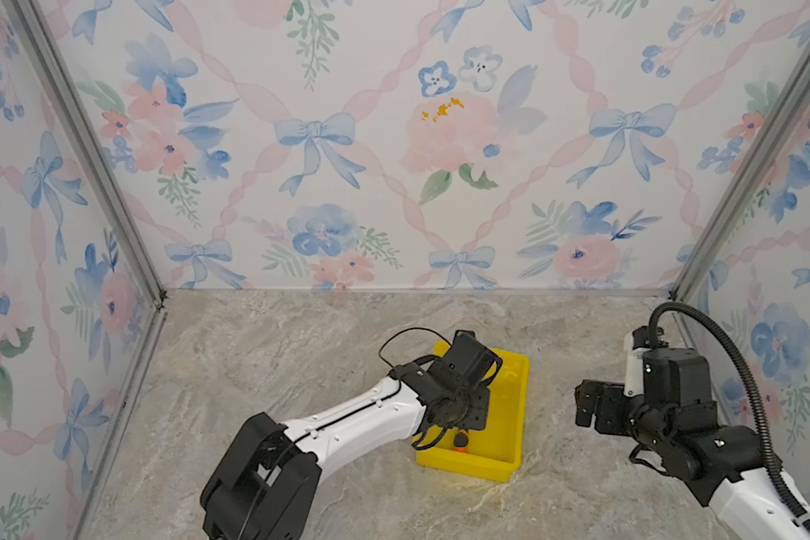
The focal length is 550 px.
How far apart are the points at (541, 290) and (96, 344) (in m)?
0.928
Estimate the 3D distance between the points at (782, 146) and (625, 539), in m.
0.722
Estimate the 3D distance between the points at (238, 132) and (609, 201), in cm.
72.2
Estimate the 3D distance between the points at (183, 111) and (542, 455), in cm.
86.8
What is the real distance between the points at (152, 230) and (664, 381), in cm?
99.1
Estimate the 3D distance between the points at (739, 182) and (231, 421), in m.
1.042
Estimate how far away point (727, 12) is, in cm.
82.5
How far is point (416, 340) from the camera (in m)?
1.147
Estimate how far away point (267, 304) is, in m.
1.204
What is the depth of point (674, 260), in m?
1.192
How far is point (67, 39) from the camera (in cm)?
84.7
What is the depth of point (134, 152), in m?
1.000
